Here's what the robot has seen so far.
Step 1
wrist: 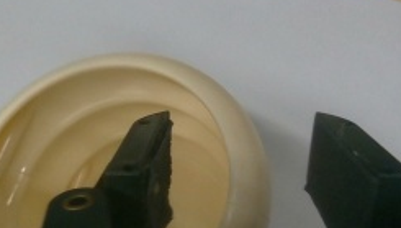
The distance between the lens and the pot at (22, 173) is one hundred thirty-four millimetres.
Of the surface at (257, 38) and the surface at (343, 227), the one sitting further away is the surface at (257, 38).
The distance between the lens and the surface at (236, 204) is one hundred one millimetres.
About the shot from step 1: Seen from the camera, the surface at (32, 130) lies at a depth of one hundred thirty-four millimetres.
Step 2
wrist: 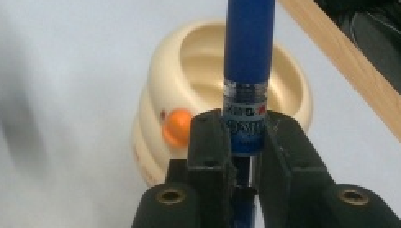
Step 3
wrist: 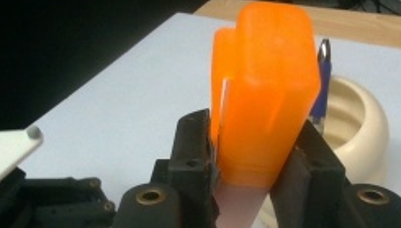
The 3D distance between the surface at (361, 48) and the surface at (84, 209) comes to three hundred fifty-seven millimetres.
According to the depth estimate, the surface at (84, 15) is nine hundred eighty-eight millimetres from the camera.
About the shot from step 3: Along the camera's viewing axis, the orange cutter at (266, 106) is seventy-one millimetres out.
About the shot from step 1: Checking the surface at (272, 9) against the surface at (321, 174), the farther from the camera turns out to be the surface at (272, 9).
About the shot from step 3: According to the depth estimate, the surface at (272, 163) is eighty-six millimetres from the camera.
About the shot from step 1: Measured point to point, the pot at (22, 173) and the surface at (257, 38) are one hundred seventy-four millimetres apart.
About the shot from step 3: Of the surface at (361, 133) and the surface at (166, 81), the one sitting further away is the surface at (166, 81).
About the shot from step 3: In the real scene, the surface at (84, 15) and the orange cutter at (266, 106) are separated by one thousand twelve millimetres, point to point.
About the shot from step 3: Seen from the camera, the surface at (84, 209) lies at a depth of two hundred twenty-eight millimetres.
